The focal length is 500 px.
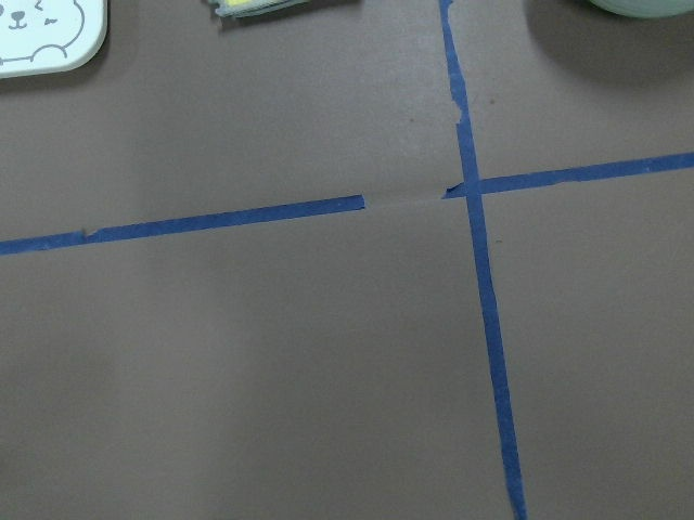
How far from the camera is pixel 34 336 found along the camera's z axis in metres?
0.34

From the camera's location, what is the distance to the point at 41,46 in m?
0.36

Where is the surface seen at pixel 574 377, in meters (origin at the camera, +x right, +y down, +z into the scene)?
(0.140, 0.074, 0.310)

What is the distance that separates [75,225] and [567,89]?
1.135ft

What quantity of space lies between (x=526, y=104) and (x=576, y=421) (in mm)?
205

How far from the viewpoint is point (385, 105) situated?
340mm

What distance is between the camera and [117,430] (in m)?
0.33

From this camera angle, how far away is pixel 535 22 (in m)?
0.34

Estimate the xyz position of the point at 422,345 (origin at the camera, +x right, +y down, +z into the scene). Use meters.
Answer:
(0.047, 0.055, 0.319)

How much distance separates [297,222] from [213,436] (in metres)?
0.15

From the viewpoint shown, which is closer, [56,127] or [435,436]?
[435,436]

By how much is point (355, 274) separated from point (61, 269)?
0.663 feet

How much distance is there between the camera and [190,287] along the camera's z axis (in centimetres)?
33.6

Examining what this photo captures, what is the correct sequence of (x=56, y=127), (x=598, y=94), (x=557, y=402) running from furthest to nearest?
1. (x=56, y=127)
2. (x=598, y=94)
3. (x=557, y=402)

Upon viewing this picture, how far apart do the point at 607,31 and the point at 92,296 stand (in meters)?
0.39

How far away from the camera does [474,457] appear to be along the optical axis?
30.9cm

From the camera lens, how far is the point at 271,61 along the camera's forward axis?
35.0 cm

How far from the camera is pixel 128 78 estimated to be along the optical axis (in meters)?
0.36

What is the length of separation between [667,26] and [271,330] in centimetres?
33.1

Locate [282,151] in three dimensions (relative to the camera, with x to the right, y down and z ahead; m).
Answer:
(-0.045, -0.073, 0.342)

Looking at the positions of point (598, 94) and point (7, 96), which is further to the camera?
point (7, 96)

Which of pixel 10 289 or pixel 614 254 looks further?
pixel 10 289

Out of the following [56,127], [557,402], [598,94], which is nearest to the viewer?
[557,402]
